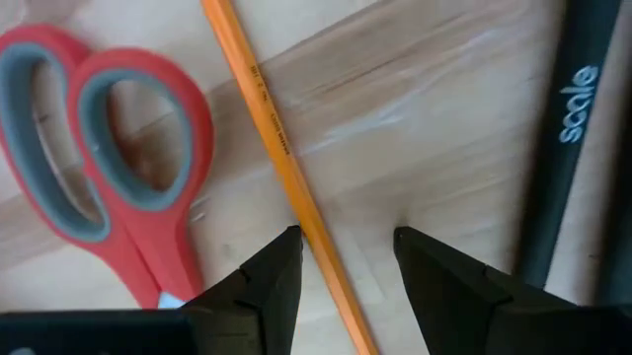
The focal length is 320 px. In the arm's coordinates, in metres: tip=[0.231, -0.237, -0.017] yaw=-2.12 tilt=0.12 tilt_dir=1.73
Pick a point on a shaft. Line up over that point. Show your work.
Shaft: pixel (308, 232)
Where the gripper would land: (348, 236)
Gap right in the image: about -0.013 m
Gap up in the image: about 0.007 m
Image right, in the arm's axes = (cos(yaw), sin(yaw)) = (cos(-2.12), sin(-2.12)) = (-0.522, -0.853)
Image up, in the arm's axes = (-sin(yaw), cos(yaw)) = (0.853, -0.522)
Move = gap right * image right + gap up * image up = -0.013 * (-0.522, -0.853) + 0.007 * (0.853, -0.522) = (0.013, 0.007) m
New position = tip + move = (0.231, -0.237) + (0.013, 0.007) = (0.244, -0.230) m
Distance to move = sqrt(0.013^2 + 0.007^2) = 0.015 m
Lined up already (within 0.02 m)? 0.015 < 0.02, so yes
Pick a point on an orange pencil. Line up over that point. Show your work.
Orange pencil: pixel (267, 128)
Where the gripper would land: (348, 236)
Gap right in the image: about -0.024 m
Gap up in the image: about 0.039 m
Image right, in the arm's axes = (cos(yaw), sin(yaw)) = (cos(-2.12), sin(-2.12)) = (-0.522, -0.853)
Image up, in the arm's axes = (-sin(yaw), cos(yaw)) = (0.853, -0.522)
Move = gap right * image right + gap up * image up = -0.024 * (-0.522, -0.853) + 0.039 * (0.853, -0.522) = (0.046, 0.000) m
New position = tip + move = (0.231, -0.237) + (0.046, 0.000) = (0.277, -0.237) m
Distance to move = sqrt(0.046^2 + 0.000^2) = 0.046 m
Lined up already (within 0.02 m)? 0.046 >= 0.02, so no
